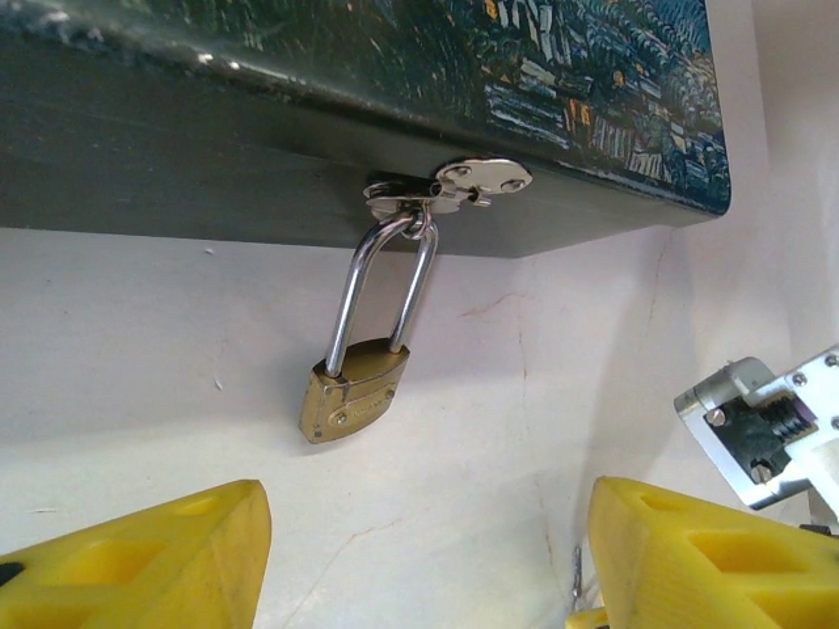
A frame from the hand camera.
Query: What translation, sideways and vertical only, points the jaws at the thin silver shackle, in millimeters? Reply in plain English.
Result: In the wrist camera view, aligning the jaws with the thin silver shackle takes a move of 7 mm left and 40 mm up.
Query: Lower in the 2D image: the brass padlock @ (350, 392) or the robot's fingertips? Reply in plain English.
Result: In the 2D image, the robot's fingertips appear lower than the brass padlock @ (350, 392).
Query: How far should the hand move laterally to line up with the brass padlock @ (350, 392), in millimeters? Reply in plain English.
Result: The arm's lateral step to align the jaws with the brass padlock is 21 mm left.
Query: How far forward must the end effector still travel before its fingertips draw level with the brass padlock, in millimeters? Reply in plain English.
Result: To be level with the brass padlock, the gripper must still advance 45 mm.
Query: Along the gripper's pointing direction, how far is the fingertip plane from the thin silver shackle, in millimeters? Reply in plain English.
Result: The along-axis distance from the fingertips to the thin silver shackle works out to 40 mm.
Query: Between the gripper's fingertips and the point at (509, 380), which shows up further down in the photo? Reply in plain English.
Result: In the photo, the gripper's fingertips appear further down.
